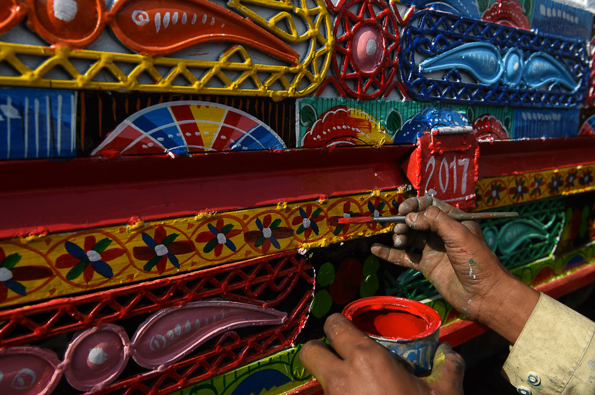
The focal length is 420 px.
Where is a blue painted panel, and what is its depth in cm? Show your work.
Position in the image: (490, 64)
Edges: (400, 51), (588, 75)
Span in pixels = √((588 − 400)² + (75 − 51)²) = 190 px
Physical span ≈ 23.7 cm
Distance from the camera = focal length × physical span / span in pixels = 420 × 23.7 / 190 = 52.4 cm
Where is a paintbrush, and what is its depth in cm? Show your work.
Position in the image: (452, 216)
Edges: (337, 221), (517, 215)
Span in pixels = √((517 − 337)² + (221 − 215)²) = 180 px
Physical span ≈ 17.8 cm
Distance from the camera = focal length × physical span / span in pixels = 420 × 17.8 / 180 = 41.5 cm
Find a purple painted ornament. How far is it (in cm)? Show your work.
Position in the image: (194, 328)
Edges: (130, 347), (286, 313)
Span in pixels = √((286 − 130)² + (347 − 313)²) = 160 px
Physical span ≈ 13.5 cm
Distance from the camera = focal length × physical span / span in pixels = 420 × 13.5 / 160 = 35.4 cm
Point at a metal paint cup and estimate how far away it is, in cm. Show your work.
Position in the image: (399, 327)
Edges: (354, 301), (435, 348)
Span in pixels = √((435 − 354)² + (348 − 301)²) = 94 px
Physical span ≈ 8.1 cm
Distance from the camera = focal length × physical span / span in pixels = 420 × 8.1 / 94 = 36.2 cm
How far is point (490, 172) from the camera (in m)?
0.57
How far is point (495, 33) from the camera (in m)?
0.53
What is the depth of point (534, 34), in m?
0.58
